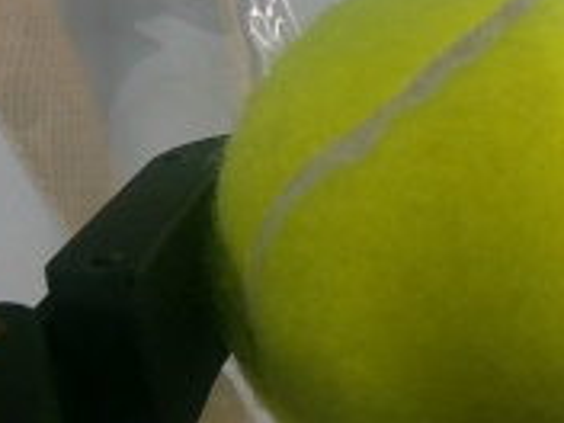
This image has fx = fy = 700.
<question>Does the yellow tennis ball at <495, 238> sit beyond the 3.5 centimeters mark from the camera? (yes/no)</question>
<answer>yes</answer>
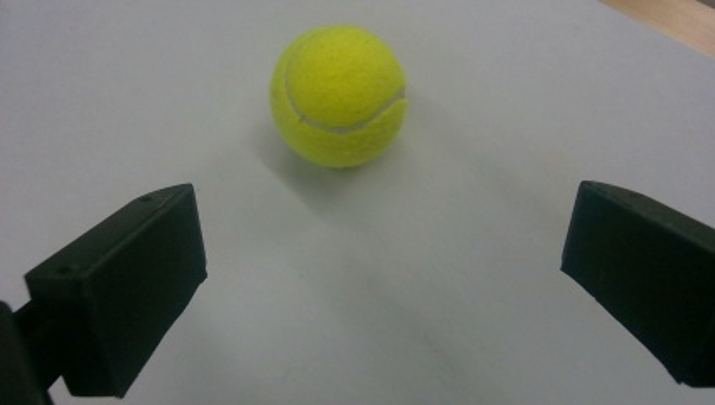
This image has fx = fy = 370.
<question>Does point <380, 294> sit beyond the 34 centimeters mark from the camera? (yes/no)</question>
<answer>no</answer>
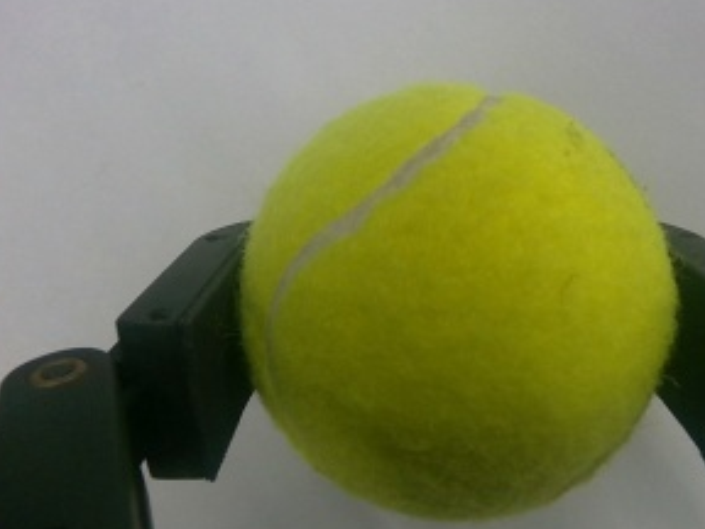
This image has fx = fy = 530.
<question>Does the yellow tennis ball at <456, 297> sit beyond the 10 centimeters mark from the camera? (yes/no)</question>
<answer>no</answer>
